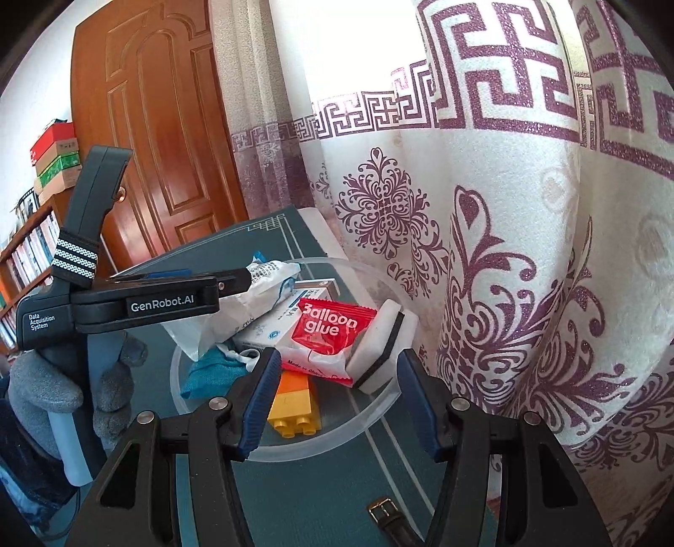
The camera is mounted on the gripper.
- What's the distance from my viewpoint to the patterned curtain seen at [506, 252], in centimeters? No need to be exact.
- 7 cm
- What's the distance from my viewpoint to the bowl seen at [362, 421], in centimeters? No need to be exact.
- 14 cm
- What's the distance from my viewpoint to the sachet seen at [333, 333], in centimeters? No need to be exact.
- 19 cm
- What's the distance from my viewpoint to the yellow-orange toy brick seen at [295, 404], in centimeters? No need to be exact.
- 16 cm
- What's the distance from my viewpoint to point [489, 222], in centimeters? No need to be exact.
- 7 cm
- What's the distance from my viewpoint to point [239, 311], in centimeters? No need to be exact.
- 20 cm
